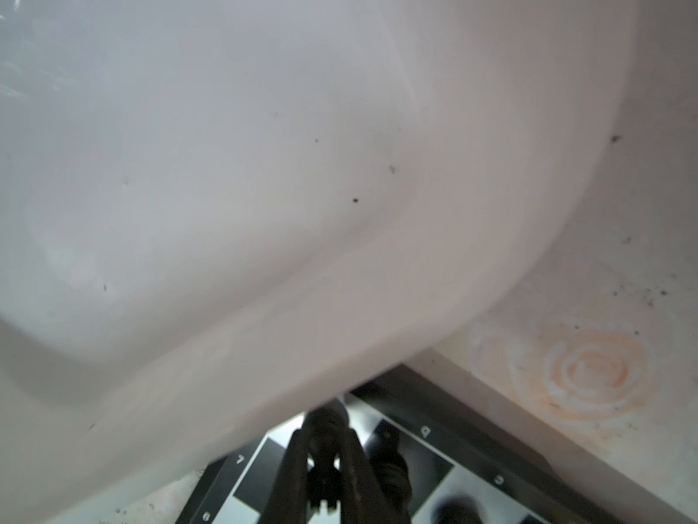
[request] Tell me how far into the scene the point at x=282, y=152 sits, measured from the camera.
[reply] About 109 mm
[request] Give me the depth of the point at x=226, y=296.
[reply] About 115 mm
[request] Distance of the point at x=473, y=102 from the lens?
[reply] About 107 mm
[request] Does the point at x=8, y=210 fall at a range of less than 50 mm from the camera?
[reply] No
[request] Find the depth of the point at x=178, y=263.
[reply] About 114 mm
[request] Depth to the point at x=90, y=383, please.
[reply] About 121 mm
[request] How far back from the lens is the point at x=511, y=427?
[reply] About 124 mm
